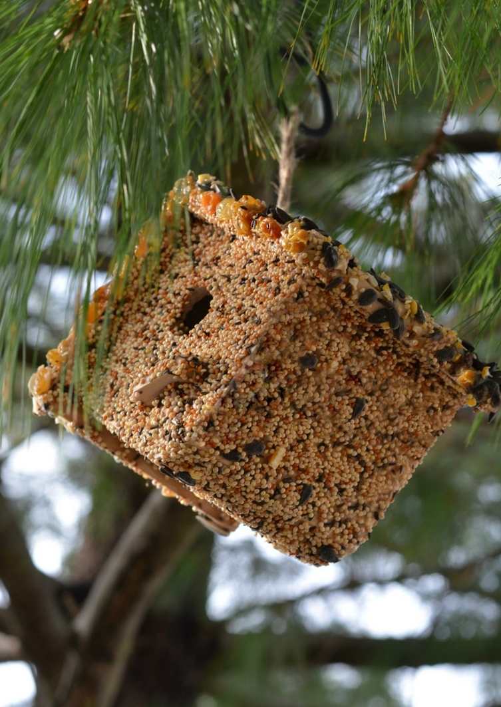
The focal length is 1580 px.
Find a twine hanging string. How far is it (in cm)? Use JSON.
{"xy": [287, 157], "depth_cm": 82.9}
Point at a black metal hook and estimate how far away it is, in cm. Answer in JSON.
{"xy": [323, 101], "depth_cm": 86.3}
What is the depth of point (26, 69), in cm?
71.2
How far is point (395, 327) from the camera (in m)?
0.712
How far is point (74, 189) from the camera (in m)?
0.727
